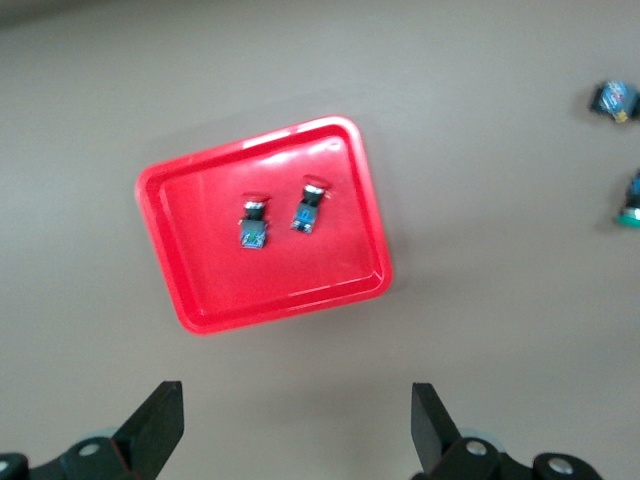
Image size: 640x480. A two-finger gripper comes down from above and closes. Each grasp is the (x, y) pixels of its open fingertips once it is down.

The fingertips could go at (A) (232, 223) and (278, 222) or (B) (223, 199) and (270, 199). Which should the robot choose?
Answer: A

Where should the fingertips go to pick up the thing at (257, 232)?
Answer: [[236, 224], [273, 225]]

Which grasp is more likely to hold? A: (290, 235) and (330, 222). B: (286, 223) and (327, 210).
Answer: B

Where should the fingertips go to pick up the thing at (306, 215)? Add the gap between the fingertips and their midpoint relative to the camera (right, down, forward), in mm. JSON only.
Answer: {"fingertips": [[293, 200], [324, 212]], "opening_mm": 49, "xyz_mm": [-20, -55, 566]}

